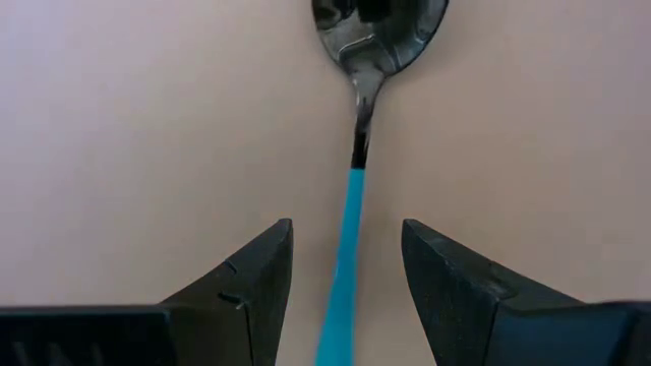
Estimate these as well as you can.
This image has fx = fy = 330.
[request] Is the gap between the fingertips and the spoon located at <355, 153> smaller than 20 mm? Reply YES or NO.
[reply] NO.
